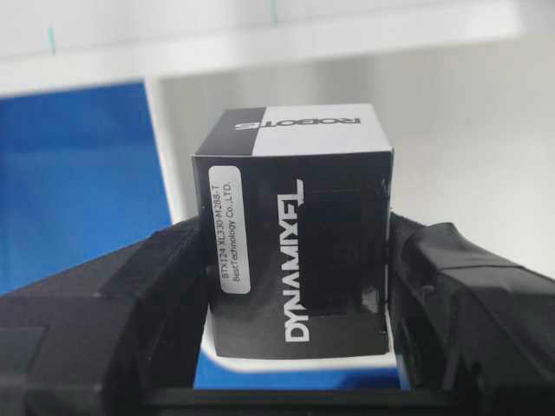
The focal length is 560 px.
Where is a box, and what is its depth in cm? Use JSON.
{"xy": [293, 179], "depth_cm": 12.2}
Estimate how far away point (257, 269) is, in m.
0.134
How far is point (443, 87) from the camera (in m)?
0.321
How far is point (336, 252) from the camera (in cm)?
13.1
